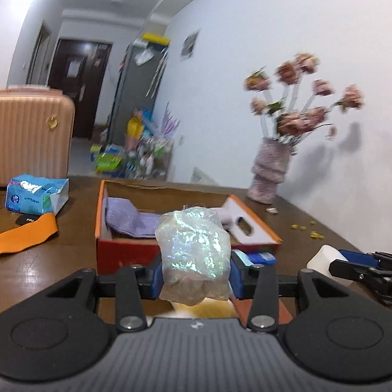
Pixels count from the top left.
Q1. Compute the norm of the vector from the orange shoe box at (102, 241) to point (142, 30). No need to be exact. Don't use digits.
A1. Four hundred thirty-one centimetres.

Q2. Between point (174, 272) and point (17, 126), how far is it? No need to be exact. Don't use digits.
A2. Fifty-two centimetres.

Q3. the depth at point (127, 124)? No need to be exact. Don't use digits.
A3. Two hundred eighty-nine centimetres.

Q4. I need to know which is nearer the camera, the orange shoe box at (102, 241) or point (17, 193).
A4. The orange shoe box at (102, 241).

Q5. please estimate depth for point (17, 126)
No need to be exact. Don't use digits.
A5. Thirty-eight centimetres.

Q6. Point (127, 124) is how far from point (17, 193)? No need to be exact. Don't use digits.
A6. Two hundred seventy-seven centimetres.

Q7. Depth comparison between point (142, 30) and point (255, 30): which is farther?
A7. Point (142, 30).

